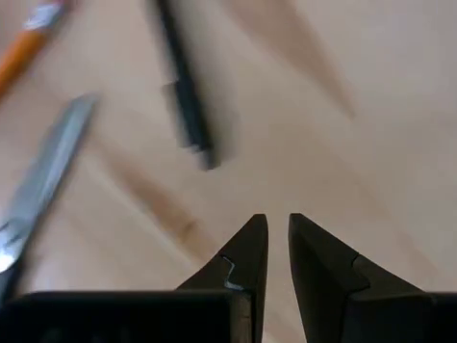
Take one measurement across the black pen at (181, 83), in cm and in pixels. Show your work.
Actual span ≈ 1.0 cm
Opposite edges: (172, 86), (194, 80)
Span in pixels = sqrt((194 - 172)^2 + (86 - 80)^2) = 23 px
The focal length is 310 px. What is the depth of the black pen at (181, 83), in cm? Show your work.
Distance = focal length * actual span / span in pixels = 310 * 1.0 / 23 = 13.5 cm
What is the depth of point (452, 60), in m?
0.127
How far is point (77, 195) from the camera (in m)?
0.153
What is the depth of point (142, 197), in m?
0.150
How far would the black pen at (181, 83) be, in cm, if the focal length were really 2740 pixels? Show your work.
Distance = focal length * actual span / span in pixels = 2740 * 1.0 / 23 = 119.1 cm
